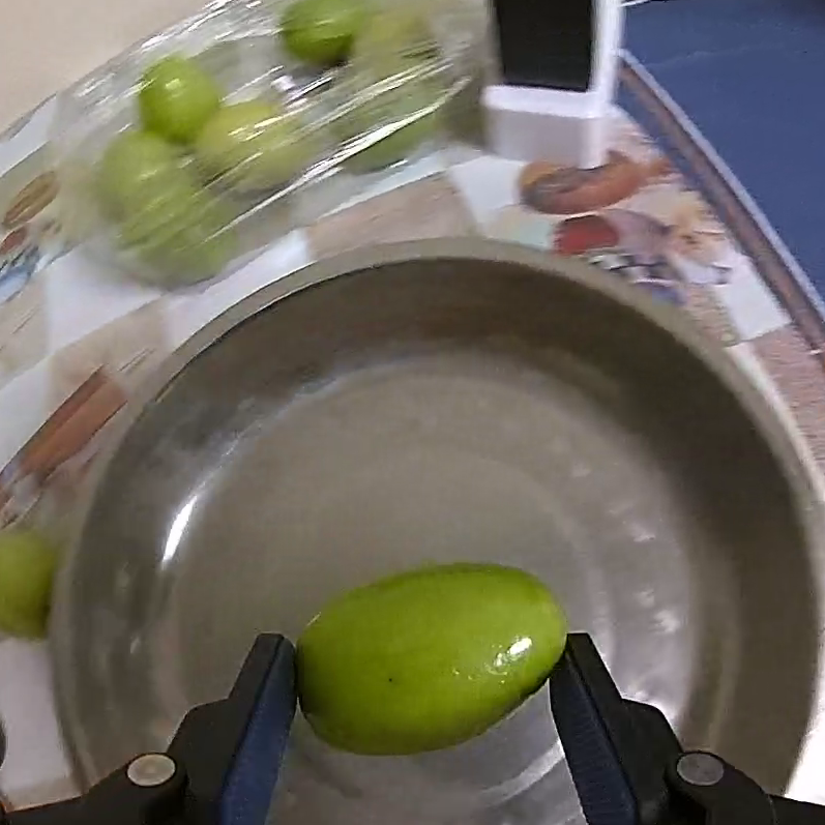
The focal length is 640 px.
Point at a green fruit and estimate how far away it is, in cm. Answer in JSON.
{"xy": [417, 660], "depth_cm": 10.4}
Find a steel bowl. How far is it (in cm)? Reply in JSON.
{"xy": [417, 404], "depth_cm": 21.3}
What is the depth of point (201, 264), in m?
0.235
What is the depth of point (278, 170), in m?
0.224
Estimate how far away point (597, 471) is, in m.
0.194
